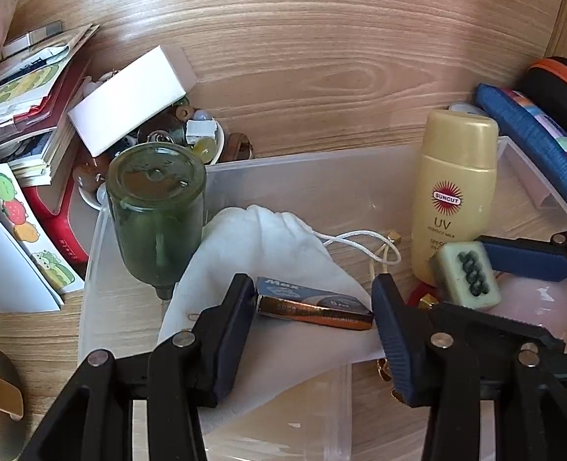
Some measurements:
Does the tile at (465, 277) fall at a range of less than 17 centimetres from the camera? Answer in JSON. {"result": true}
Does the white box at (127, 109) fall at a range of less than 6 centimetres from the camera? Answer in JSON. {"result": false}
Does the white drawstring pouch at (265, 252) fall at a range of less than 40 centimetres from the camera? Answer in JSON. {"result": true}
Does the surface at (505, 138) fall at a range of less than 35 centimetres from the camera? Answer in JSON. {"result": true}
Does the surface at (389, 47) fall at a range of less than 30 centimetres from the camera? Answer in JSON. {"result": true}
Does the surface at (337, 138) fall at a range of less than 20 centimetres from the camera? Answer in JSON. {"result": false}
